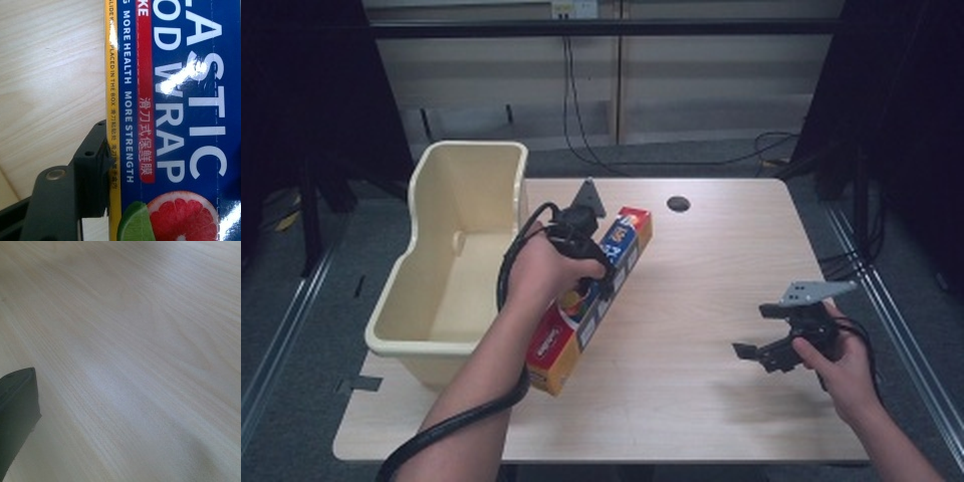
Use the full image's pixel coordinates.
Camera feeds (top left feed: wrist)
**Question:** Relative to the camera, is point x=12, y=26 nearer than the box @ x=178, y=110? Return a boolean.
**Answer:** false

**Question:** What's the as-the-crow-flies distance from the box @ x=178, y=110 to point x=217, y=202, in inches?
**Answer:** 1.5

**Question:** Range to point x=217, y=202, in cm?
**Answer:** 7.9

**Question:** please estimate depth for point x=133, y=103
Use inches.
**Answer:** 3.3

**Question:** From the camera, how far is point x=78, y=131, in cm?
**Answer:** 23.6

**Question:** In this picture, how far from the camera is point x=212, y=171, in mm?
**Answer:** 80

